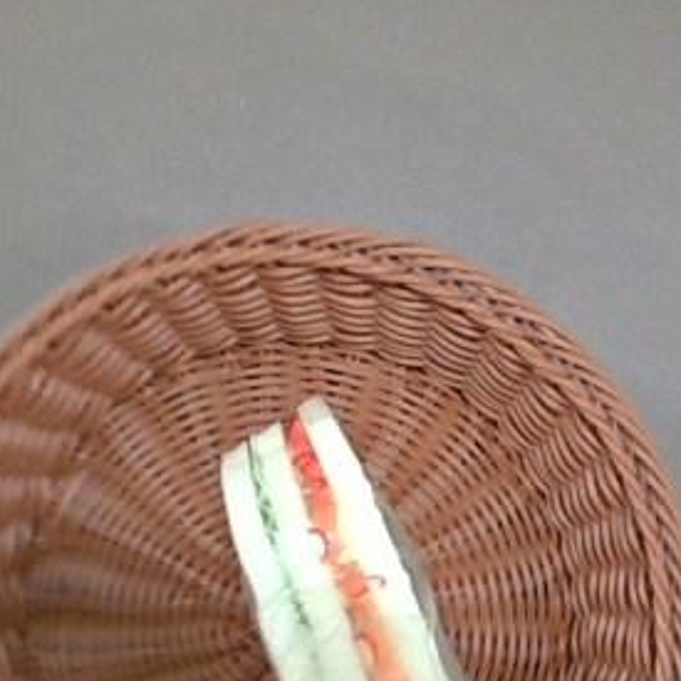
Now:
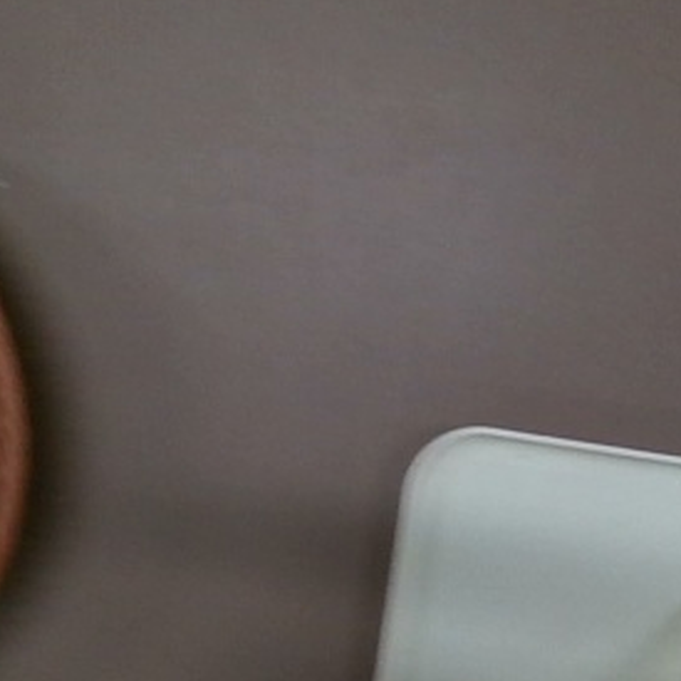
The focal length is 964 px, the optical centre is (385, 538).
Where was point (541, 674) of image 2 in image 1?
out of view
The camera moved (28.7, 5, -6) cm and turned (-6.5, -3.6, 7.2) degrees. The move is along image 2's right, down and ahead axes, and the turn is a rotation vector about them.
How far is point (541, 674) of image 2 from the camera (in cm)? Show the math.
In image 1: out of view, so can't triangulate
Estimated depth ≈ 47.2 cm
